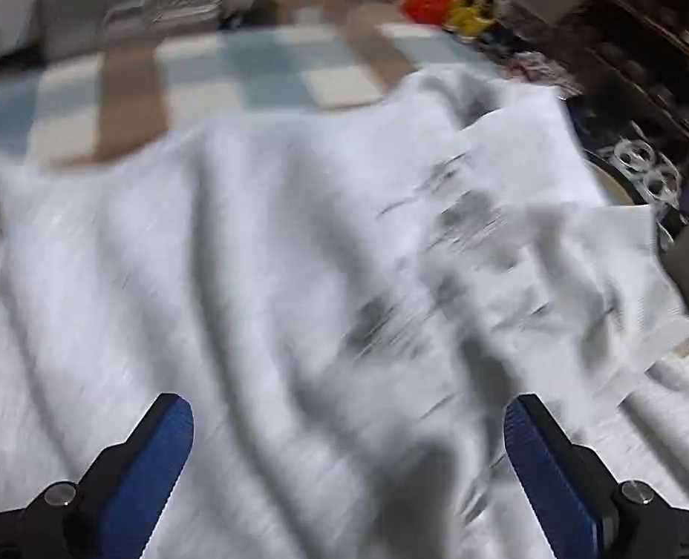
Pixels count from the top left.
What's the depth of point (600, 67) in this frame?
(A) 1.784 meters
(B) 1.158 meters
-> (B)
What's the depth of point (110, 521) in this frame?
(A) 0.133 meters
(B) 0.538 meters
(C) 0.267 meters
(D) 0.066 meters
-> (D)
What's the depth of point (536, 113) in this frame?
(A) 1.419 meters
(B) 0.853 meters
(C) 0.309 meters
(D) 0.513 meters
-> (C)
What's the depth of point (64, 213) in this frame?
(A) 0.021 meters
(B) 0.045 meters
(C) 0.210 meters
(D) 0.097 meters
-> (C)
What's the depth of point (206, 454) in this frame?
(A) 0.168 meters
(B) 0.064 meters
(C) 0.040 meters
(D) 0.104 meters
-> (A)
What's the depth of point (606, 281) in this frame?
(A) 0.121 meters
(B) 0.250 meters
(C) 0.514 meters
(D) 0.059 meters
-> (B)
